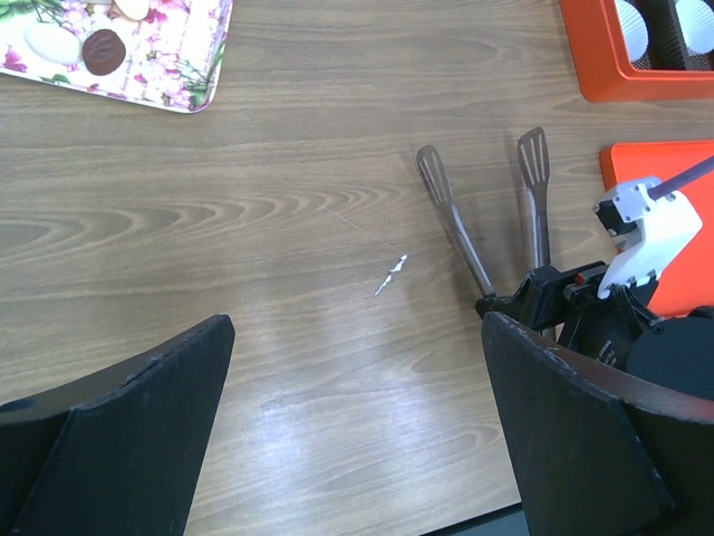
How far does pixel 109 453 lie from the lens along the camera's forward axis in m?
0.08

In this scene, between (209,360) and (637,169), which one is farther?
(637,169)

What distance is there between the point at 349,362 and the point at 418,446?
0.315ft

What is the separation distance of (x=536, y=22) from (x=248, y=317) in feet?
1.47

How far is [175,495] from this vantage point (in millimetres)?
105

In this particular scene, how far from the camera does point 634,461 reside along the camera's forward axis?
66 millimetres

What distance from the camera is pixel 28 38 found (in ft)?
1.08

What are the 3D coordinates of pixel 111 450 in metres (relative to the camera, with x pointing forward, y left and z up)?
(0.079, 0.046, -0.033)

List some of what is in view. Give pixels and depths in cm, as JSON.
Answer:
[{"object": "chocolate", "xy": [104, 50], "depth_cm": 34.3}, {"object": "floral tray", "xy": [179, 69], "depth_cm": 36.0}]

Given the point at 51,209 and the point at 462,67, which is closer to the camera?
the point at 51,209

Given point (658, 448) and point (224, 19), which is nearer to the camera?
point (658, 448)

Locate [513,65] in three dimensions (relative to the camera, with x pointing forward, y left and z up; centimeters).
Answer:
(46.7, -16.5, 22.2)

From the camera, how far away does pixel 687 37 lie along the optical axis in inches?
19.88

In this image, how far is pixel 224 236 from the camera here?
355mm

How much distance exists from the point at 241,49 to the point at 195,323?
0.24 m

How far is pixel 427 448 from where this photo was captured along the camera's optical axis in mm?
380

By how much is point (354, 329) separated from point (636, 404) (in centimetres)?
31.2

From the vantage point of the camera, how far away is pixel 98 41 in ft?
1.12
